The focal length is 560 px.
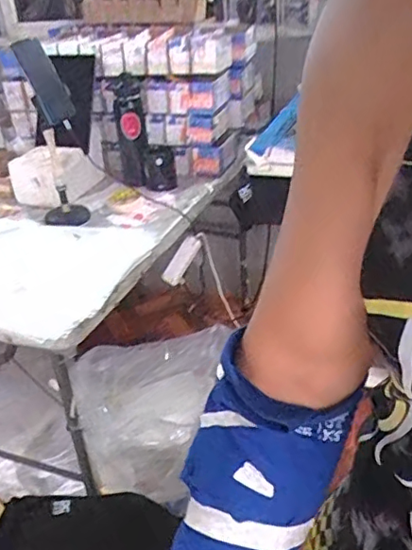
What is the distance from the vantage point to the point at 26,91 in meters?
1.57

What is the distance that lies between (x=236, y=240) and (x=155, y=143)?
0.69 metres

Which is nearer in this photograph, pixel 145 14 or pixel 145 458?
pixel 145 458

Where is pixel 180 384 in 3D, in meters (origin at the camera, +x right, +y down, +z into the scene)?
(-0.064, 0.279, 1.415)

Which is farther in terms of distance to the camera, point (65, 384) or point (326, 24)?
point (65, 384)

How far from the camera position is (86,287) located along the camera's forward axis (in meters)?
1.22

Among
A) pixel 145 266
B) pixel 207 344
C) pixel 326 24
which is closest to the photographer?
pixel 326 24

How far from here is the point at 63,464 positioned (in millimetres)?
1238

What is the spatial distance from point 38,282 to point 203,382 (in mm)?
513

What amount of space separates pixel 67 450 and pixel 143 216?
22.78 inches

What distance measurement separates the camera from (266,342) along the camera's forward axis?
357mm

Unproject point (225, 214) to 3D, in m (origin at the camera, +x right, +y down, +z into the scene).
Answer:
(0.069, -0.215, 2.042)

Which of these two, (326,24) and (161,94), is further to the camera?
(161,94)

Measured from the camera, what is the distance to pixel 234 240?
2.15 metres

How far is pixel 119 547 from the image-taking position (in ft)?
3.20

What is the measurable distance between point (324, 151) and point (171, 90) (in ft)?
4.28

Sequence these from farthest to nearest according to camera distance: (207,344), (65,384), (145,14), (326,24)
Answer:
(145,14)
(207,344)
(65,384)
(326,24)

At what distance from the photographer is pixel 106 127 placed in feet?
5.21

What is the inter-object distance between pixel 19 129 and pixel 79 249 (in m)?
0.69

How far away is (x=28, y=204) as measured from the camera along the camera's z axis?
57.72 inches

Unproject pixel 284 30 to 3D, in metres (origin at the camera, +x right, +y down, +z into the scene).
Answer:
(0.257, -0.795, 1.922)

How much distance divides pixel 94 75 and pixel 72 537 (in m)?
1.14

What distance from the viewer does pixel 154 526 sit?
3.286ft
